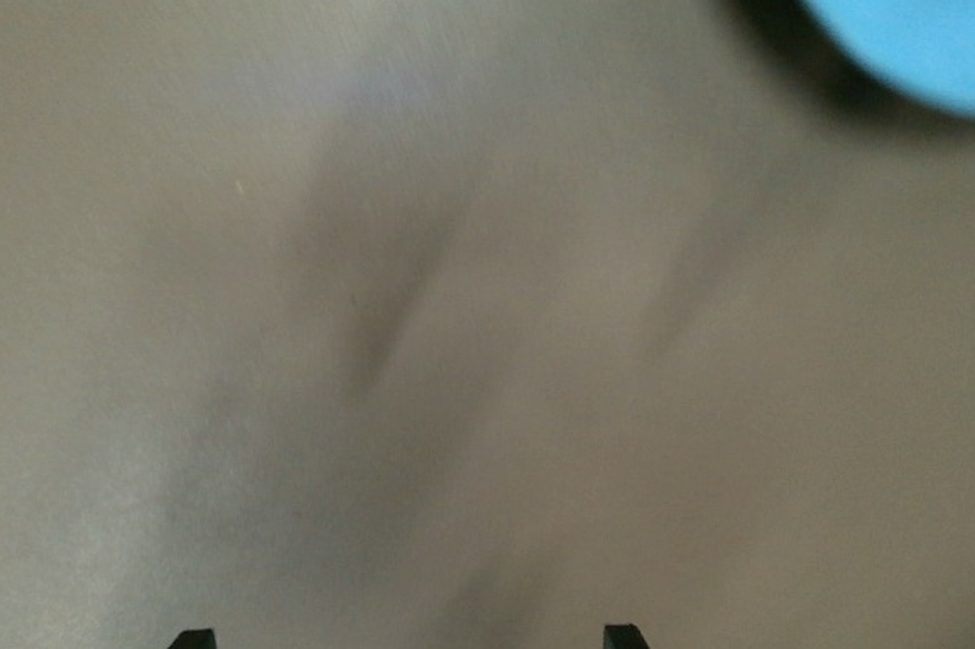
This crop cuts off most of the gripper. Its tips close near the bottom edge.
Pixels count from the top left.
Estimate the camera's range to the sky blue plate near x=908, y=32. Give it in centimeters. 18.5 cm
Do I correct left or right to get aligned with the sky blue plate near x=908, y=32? right
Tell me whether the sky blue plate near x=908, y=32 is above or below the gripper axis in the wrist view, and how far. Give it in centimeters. up 16.0 cm
